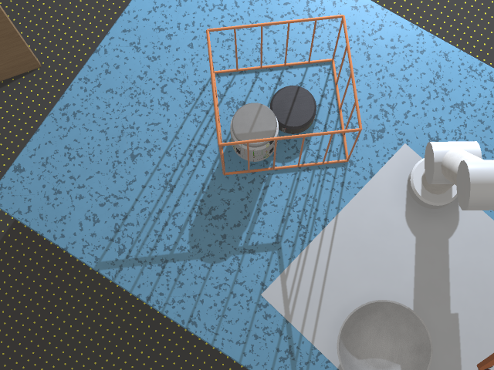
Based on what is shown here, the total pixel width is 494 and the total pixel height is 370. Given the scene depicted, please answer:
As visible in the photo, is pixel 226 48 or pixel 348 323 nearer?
pixel 348 323

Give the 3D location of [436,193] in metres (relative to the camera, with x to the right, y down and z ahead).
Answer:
(0.333, 0.016, 1.335)

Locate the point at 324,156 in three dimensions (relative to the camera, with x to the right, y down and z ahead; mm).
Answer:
(137, -51, 1341)

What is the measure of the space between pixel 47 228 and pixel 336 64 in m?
0.62

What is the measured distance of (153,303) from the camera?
52.51 inches

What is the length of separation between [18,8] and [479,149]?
147.4cm

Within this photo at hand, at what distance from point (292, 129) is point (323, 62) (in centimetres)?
15.7

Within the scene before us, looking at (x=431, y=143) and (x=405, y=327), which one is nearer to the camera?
(x=431, y=143)

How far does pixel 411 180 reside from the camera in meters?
1.35

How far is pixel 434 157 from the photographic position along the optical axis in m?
1.21

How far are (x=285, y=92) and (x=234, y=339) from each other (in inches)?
17.80

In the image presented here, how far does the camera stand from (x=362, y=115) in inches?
55.66

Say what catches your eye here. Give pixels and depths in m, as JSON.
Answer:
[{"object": "can", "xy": [293, 109], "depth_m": 1.381}, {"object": "jar", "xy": [254, 128], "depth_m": 1.309}]

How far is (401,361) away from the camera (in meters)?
1.30

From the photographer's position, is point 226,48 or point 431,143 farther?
point 226,48

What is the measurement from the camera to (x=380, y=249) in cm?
135.2

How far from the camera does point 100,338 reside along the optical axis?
6.379 ft

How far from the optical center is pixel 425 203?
1341 millimetres
